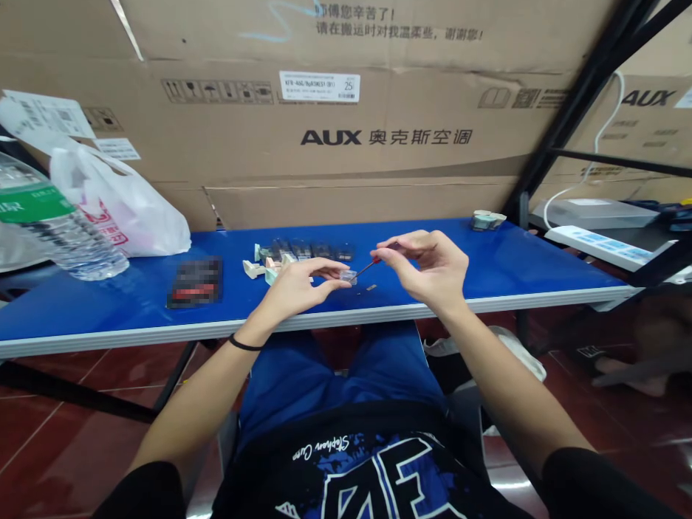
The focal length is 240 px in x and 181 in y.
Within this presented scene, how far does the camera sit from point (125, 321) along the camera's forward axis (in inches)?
20.81

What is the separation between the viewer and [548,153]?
595 millimetres

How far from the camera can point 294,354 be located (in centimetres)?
51.8

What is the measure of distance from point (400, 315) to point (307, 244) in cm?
27.1

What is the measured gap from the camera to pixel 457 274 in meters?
0.250

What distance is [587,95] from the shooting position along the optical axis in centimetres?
50.3

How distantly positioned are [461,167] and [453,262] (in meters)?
0.545

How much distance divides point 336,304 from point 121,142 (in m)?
0.610

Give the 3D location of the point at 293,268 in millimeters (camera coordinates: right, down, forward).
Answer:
(-68, 16, 307)

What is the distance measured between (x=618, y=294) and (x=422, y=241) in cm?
51.5

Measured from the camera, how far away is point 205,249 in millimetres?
574

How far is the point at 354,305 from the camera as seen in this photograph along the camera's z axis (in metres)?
0.416

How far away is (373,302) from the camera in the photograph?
430 mm

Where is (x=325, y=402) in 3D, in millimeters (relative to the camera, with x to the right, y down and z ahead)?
(-37, 347, 425)

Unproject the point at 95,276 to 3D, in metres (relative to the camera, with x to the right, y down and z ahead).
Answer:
(-0.511, 0.045, 0.485)

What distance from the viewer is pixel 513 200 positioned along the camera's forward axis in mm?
693
